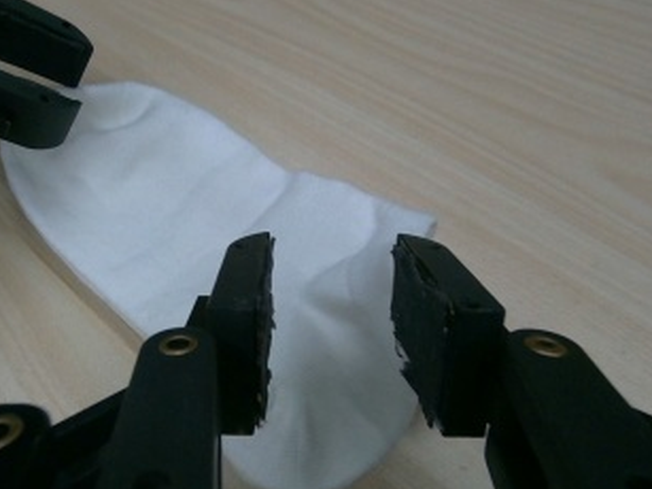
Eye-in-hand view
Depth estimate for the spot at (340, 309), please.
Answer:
Roughly 12.4 centimetres
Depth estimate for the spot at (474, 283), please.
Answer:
Roughly 8.0 centimetres
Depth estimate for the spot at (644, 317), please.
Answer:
Roughly 15.5 centimetres
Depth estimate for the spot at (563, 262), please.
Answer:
Roughly 16.6 centimetres
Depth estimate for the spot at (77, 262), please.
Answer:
Roughly 15.5 centimetres
